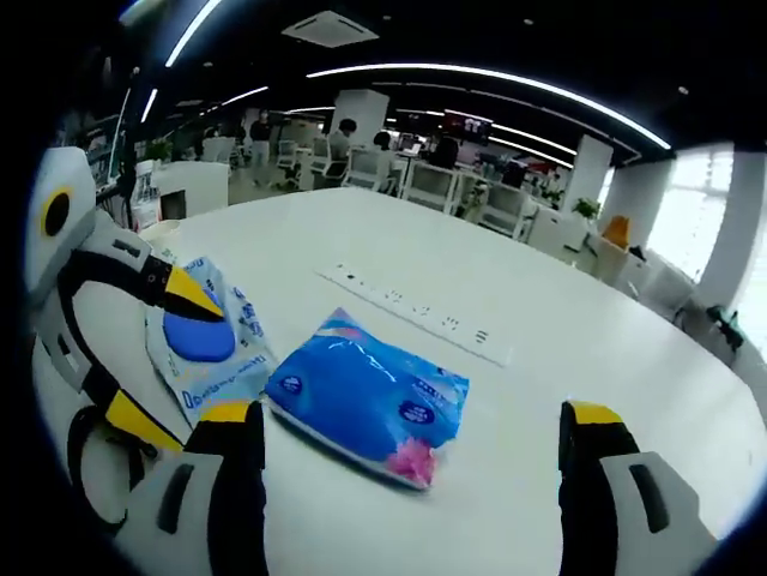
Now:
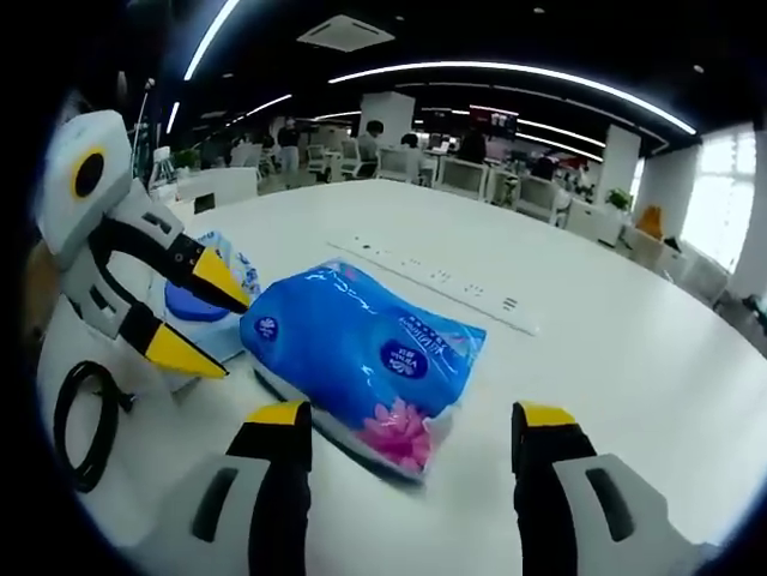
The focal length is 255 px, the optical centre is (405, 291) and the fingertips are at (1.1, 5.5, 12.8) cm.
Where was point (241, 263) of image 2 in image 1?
[236, 297]
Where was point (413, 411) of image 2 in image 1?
[420, 443]
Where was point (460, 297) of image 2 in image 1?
[438, 331]
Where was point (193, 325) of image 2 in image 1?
[202, 367]
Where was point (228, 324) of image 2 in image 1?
[244, 370]
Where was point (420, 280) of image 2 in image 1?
[403, 314]
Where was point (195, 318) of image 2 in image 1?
[203, 359]
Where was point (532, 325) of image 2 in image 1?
[503, 357]
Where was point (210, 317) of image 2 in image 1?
[218, 357]
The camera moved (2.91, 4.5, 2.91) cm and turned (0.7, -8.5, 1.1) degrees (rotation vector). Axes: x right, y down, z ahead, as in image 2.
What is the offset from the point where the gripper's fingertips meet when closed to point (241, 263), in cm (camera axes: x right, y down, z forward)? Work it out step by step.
Same point in image 1: (236, 297)
Lens distortion: noticeable, but triangulation still works here
Without the rotation = (236, 297) rotated by (-0.7, 8.5, -1.1) degrees = (286, 302)
Shift in x = 286 - 241 = 45 px
Pixels from centre = 286 - 405 = -119 px
Depth = (focal length × move right - pixels from centre × move ahead) / shift = (255 × 2.91 - (-119) × 2.91) / 45 = (742.05 - (-346.29)) / 45 = 1088.34 / 45 = 24.2 cm
Right of the camera ≈ -18.4 cm
Down from the camera ≈ -3.1 cm
Offset = (right, down, depth) - fingertips = (-18.4, -3.1, 24.2) - (1.1, 5.5, 12.8) = (-19.5, -8.6, 11.4) cm
Between the fingers? no
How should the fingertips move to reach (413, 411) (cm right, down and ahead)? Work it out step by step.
Same point in image 1: (420, 443)
Lens distortion: too large to triangulate
Depth ≈ 10.6 cm
Right of the camera ≈ 0.4 cm
Down from the camera ≈ 5.4 cm
Offset = (right, down, depth) - fingertips = (0.4, 5.4, 10.6) - (1.1, 5.5, 12.8) = (-0.7, -0.1, -2.2) cm
Between the fingers? yes
